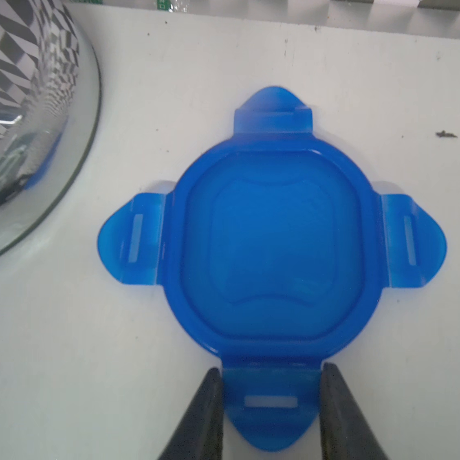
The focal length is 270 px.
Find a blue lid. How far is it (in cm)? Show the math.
Position in the image: (272, 245)
Opposite edges: (196, 160), (349, 341)
Apparent span = √((349 - 196)² + (341 - 160)²) = 237 px
Actual span ≈ 8.6 cm
Distance = focal length × actual span / apparent span = 270 × 8.6 / 237 = 9.8 cm
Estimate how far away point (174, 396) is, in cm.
9.6
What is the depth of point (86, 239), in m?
0.114
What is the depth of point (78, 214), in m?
0.117
